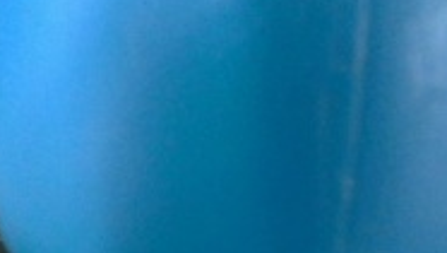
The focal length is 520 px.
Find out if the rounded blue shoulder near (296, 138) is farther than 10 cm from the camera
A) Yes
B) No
B) No
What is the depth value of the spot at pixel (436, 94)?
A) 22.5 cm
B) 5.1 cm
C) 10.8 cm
B) 5.1 cm
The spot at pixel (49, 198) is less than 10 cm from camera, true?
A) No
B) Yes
B) Yes
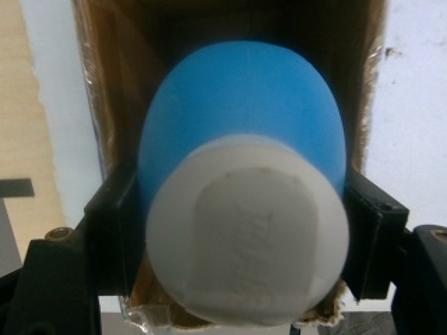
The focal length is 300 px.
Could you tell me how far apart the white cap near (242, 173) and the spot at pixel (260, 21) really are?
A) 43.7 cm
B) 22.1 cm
B) 22.1 cm
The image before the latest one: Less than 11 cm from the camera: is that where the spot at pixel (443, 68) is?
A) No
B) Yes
B) Yes
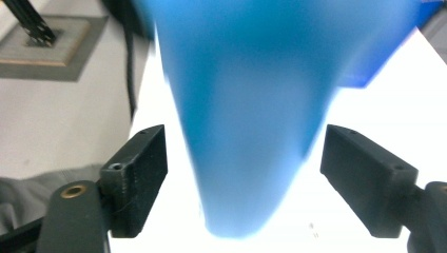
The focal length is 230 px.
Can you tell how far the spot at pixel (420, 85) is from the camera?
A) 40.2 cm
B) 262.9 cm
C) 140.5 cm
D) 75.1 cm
A) 40.2 cm
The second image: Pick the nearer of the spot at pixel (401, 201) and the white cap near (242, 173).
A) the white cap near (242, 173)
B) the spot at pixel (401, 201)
A) the white cap near (242, 173)
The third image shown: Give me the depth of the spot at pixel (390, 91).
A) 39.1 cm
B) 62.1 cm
A) 39.1 cm
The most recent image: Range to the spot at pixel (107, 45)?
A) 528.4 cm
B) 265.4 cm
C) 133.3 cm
C) 133.3 cm
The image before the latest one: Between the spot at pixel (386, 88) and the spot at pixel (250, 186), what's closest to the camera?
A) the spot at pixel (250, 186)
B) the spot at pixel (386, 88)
A) the spot at pixel (250, 186)
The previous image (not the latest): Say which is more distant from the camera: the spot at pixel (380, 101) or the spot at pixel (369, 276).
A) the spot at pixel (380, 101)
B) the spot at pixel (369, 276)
A) the spot at pixel (380, 101)
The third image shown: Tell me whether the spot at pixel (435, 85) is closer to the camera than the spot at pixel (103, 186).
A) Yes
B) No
B) No
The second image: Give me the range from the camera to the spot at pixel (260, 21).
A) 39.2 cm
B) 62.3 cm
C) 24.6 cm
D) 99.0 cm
C) 24.6 cm
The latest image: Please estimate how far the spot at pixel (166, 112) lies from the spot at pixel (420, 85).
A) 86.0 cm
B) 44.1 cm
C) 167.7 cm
B) 44.1 cm
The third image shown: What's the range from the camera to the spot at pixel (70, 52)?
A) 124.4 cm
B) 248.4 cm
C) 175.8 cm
A) 124.4 cm
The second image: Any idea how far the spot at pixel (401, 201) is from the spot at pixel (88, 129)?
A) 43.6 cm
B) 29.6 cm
B) 29.6 cm
